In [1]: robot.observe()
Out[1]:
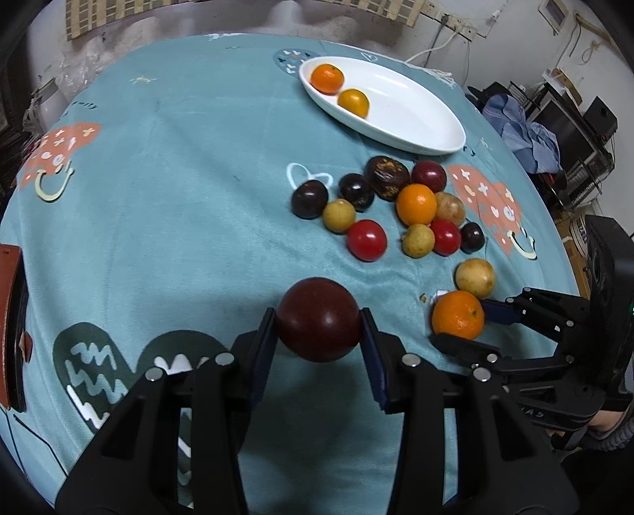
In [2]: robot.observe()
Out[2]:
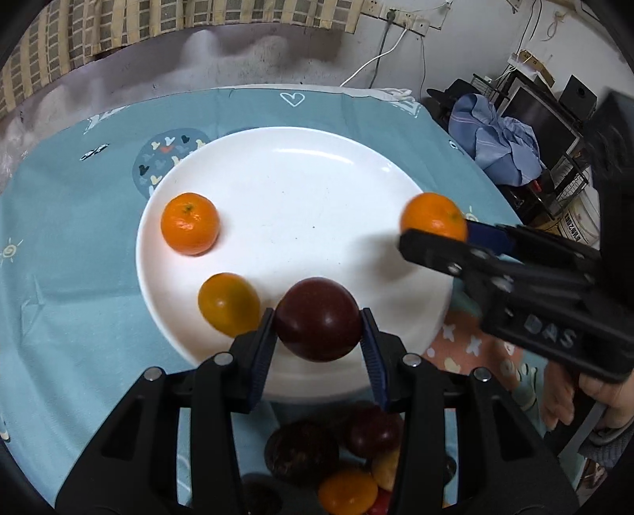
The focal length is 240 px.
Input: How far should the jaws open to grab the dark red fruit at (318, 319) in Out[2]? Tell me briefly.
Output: 40 mm, roughly.
